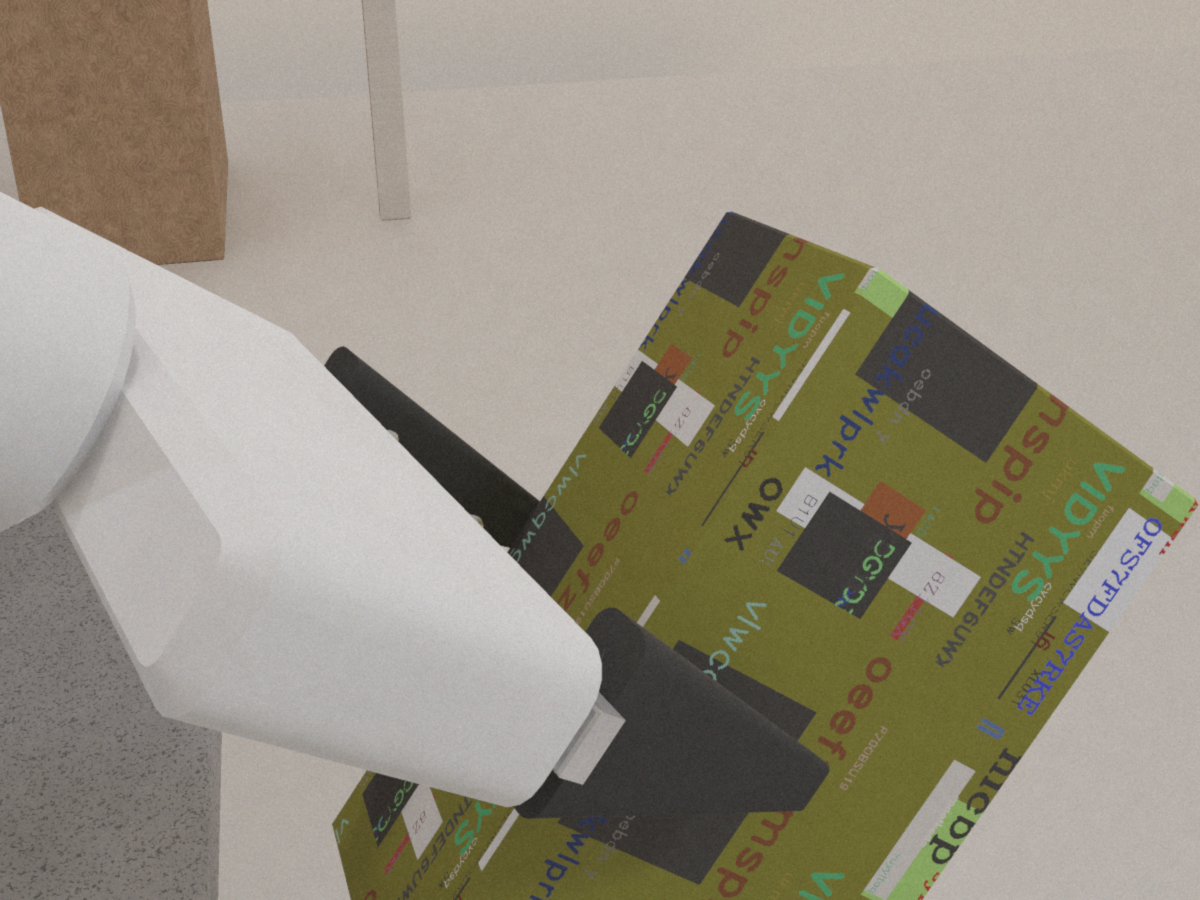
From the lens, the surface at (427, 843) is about 11.4 in away.
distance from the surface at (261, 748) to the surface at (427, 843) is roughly 50.5 in
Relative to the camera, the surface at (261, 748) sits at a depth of 59.3 in.
